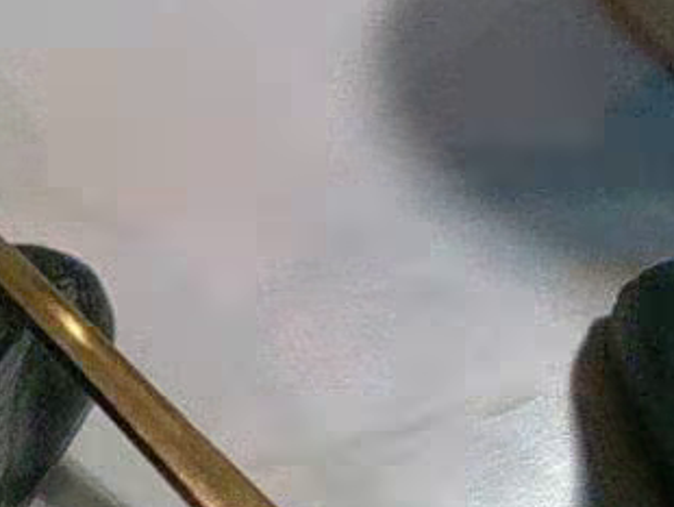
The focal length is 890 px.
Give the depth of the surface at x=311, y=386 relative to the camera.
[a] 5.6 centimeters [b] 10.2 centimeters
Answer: b
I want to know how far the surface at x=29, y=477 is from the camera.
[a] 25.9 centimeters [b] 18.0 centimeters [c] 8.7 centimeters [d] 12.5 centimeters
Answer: c
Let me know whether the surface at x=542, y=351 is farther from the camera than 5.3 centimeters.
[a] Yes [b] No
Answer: a
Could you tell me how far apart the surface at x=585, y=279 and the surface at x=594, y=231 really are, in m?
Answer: 0.007 meters.
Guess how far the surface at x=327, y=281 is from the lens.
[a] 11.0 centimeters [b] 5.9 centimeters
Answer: a
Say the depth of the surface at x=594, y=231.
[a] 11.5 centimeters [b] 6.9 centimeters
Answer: a
